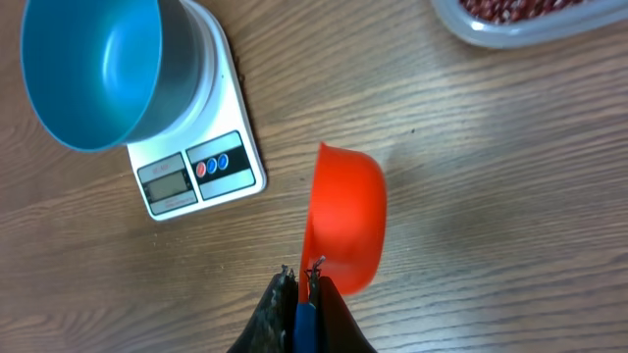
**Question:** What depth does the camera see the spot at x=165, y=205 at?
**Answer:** 34.5 cm

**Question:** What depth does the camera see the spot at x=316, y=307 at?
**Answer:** 7.4 cm

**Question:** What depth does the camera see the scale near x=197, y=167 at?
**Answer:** 32.2 cm

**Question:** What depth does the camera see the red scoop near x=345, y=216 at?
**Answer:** 11.3 cm

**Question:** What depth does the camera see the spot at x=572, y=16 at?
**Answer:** 16.4 cm

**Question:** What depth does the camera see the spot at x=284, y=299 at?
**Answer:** 7.5 cm

